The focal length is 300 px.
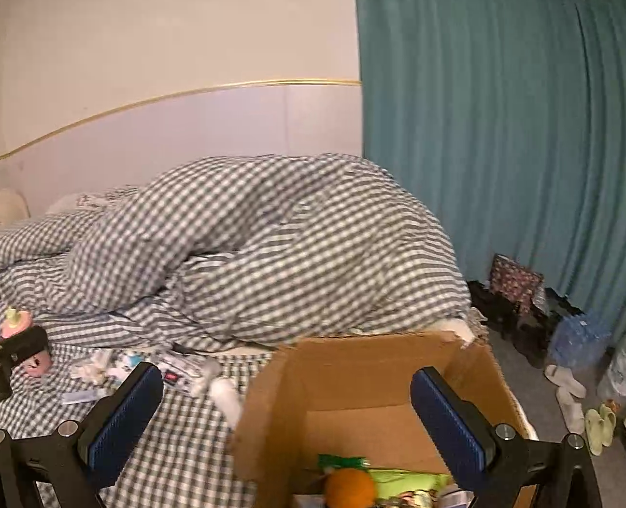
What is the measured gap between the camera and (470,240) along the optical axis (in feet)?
5.308

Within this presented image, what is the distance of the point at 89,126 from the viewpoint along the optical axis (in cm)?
108.8

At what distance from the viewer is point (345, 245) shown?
1.662 feet

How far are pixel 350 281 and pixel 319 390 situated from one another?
0.200m

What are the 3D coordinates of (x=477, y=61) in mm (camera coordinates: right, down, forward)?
(869, -1017, 1131)

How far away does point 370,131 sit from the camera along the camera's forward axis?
4.248ft

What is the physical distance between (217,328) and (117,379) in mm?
227

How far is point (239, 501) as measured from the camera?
0.270 metres

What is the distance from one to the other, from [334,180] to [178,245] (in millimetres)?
323

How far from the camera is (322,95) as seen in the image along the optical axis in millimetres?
1166

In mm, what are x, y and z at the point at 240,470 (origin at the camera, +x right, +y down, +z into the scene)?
(-60, 187, 203)

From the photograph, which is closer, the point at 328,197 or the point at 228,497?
the point at 228,497

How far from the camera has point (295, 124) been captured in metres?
1.213

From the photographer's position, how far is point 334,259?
0.496m

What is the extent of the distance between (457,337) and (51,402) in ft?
2.358

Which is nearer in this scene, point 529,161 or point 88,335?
point 88,335

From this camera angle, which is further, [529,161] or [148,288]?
[529,161]

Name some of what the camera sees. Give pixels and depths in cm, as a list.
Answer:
- duvet [269, 246]: 50.1 cm
- box [366, 391]: 38.8 cm
